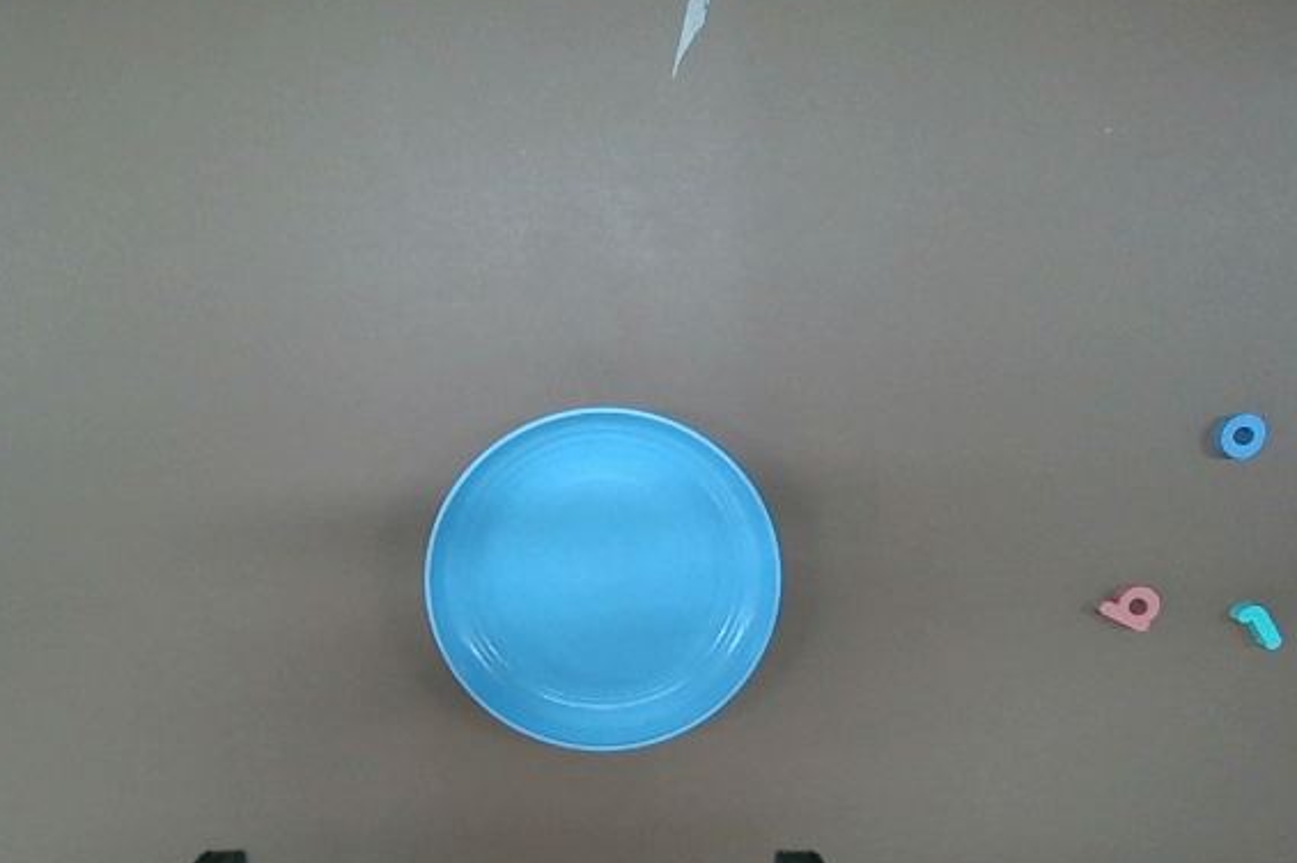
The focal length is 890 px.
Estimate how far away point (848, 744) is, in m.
0.540
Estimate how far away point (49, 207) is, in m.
0.477
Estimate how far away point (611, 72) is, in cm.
46.1
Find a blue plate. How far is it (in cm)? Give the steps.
Location: (604, 558)
Opposite edges: (428, 579), (779, 579)
Span in the image = 779 - 428 = 351 px
Real span ~ 19.5 cm
Distance from the camera = focal length * real span / span in the image = 890 * 19.5 / 351 = 49.4 cm
